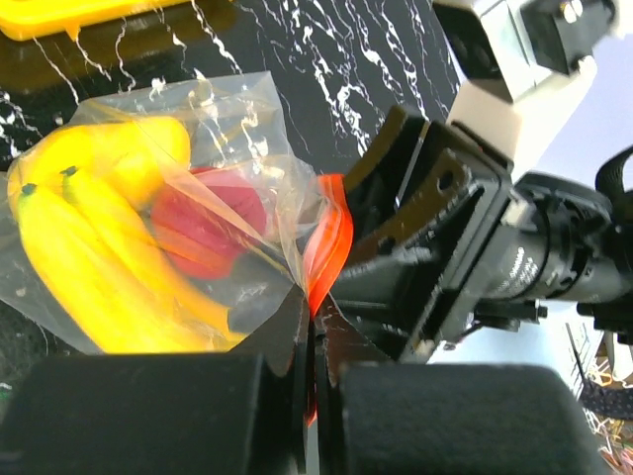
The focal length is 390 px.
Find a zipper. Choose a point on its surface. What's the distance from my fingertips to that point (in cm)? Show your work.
Where the fingertips would meet: pixel (313, 291), depth ≈ 14.9 cm
Zipper: pixel (333, 233), depth ≈ 13.6 cm
Forward = object depth − fingertip depth = 13.6 − 14.9 = -1.3 cm
Right of the fingertips ≈ 0.7 cm
Down from the fingertips ≈ -2.2 cm
Straight-line distance = √(forward² + right² + down²) = √((-1.3)² + 0.7² + (-2.2)²) = 2.6 cm
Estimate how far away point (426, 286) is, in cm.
15.8
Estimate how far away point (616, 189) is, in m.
0.178
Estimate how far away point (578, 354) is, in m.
0.898
